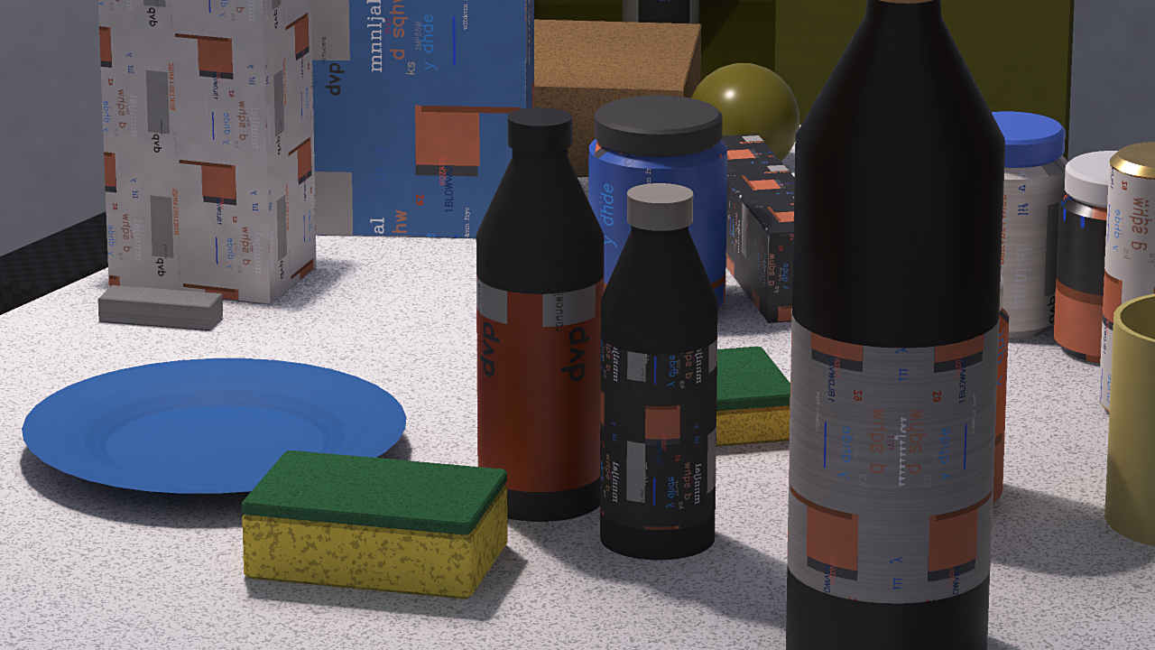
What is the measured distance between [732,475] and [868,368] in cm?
29.2

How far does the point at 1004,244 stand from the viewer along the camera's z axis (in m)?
2.22

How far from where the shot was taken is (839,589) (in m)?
1.81

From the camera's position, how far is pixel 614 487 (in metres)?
1.95

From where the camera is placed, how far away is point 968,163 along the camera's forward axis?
1.75m

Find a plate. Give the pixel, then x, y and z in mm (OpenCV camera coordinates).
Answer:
[207, 422], at (-183, 49, 2110)

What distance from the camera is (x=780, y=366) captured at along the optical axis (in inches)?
86.59

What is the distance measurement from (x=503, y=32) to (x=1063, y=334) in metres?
0.37

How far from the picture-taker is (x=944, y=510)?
1795mm

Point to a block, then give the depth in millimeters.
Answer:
[161, 307], 2253 millimeters

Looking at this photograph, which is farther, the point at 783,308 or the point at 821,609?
the point at 783,308

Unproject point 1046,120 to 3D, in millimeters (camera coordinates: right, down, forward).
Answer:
(247, -108, 2237)

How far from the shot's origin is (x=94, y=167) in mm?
4758

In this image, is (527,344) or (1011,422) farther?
(1011,422)

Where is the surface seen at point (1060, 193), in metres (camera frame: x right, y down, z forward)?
(0.253, -0.069, 2.222)

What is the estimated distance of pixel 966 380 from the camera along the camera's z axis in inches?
70.15

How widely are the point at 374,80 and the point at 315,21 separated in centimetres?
4.7

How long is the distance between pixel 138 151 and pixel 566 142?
1.318 feet
